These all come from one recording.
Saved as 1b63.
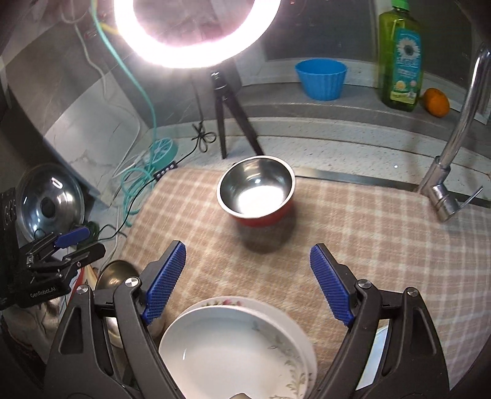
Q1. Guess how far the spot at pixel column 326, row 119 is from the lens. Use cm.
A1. 35.6 cm

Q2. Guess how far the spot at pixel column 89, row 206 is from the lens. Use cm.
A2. 53.5 cm

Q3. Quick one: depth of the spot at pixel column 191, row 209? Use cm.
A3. 34.1 cm

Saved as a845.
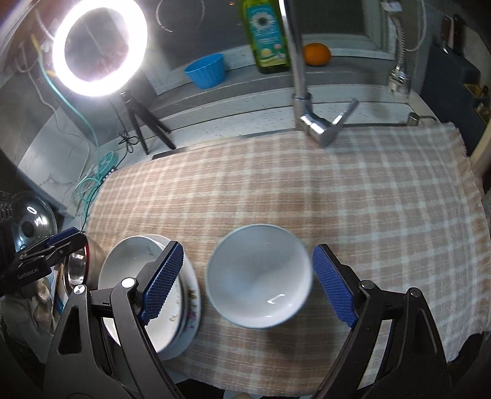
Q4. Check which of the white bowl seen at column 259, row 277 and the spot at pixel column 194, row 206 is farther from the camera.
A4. the spot at pixel column 194, row 206

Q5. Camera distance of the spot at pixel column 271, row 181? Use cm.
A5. 29.3 cm

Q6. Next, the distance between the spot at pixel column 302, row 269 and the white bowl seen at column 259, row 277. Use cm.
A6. 5.8 cm

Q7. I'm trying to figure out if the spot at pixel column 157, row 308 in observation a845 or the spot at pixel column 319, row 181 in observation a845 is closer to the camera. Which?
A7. the spot at pixel column 157, row 308 in observation a845

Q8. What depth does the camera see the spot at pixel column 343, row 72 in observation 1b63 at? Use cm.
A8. 27.3 cm

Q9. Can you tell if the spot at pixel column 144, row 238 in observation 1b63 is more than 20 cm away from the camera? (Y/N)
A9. Y

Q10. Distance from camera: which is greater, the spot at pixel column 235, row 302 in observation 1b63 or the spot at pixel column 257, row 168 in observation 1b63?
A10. the spot at pixel column 257, row 168 in observation 1b63

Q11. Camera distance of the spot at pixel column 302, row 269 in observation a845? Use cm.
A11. 17.0 cm

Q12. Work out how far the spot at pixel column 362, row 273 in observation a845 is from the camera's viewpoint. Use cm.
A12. 18.8 cm

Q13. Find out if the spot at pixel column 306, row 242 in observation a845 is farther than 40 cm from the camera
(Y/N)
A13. N

